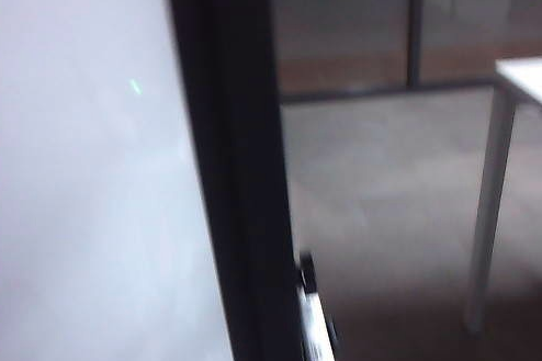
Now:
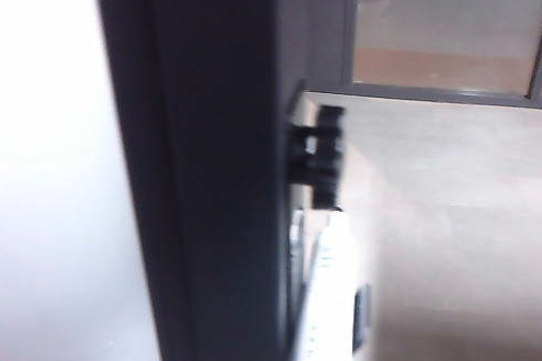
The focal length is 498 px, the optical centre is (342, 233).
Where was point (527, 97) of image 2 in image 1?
[407, 85]
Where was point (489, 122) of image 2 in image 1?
[379, 113]
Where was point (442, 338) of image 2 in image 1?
[378, 318]
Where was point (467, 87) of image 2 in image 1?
[353, 84]
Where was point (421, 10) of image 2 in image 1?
[296, 20]
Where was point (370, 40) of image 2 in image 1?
hidden
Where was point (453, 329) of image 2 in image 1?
[386, 308]
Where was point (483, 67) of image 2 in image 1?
[363, 64]
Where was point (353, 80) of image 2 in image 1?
hidden
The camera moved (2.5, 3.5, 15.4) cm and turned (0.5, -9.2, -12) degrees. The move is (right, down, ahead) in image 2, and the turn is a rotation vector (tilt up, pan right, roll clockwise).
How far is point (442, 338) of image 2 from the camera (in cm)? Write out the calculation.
In image 1: (378, 318)
Lens distortion: small
Corrected for the turn = (378, 318) rotated by (-0.5, 9.2, 12) degrees = (440, 339)
Disparity in x = 440 − 442 = -2 px, too small to triangulate
Estimated depth ≈ 138.4 cm
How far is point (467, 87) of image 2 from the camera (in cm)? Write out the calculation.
In image 1: (353, 84)
Lens distortion: small
Corrected for the turn = (353, 84) rotated by (-0.5, 9.2, 12) degrees = (464, 100)
Disparity in y = 100 − 87 = 13 px
Pixels from centre = 100 − 233 = -133 px
Depth = (focal length × move down − pixels from centre × move ahead) / disparity = (498 × 3.5 − (-133) × 15.4) / 13 = (1743 − (-2048.2)) / 13 = 3791.2 / 13 = 291.6 cm
